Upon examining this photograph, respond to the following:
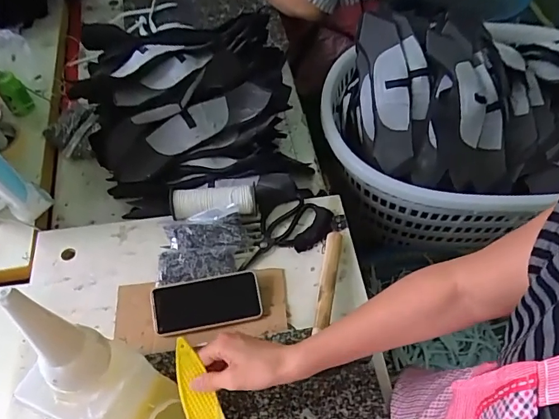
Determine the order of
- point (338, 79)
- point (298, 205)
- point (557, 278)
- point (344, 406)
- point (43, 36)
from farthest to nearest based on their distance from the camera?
1. point (43, 36)
2. point (338, 79)
3. point (298, 205)
4. point (344, 406)
5. point (557, 278)

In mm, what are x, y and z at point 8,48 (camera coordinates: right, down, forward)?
(-598, -347, 1038)

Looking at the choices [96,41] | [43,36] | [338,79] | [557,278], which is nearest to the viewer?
[557,278]

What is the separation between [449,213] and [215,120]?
48.3 centimetres

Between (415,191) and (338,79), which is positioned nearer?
(415,191)

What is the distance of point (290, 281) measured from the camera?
2.295 feet

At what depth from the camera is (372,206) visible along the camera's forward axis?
3.137 ft

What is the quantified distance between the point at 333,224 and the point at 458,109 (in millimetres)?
321

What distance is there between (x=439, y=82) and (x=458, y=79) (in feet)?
0.16

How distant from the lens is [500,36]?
3.330 feet

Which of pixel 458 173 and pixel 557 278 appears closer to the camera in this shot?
pixel 557 278

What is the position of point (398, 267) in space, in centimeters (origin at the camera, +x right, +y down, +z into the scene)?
(35.9, 17.9, 130.5)

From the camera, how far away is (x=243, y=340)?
0.48m

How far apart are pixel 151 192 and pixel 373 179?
0.41m

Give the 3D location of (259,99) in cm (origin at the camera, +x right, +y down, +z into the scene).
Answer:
(-3.3, -18.9, 81.3)

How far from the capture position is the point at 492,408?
0.26 meters

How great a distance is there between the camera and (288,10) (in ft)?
3.74

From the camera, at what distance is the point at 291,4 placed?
1114mm

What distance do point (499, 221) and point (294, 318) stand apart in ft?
1.68

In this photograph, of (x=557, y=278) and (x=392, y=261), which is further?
(x=392, y=261)

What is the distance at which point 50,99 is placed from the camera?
1003mm

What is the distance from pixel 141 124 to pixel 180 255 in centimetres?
24.4

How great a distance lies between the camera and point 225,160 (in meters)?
0.83
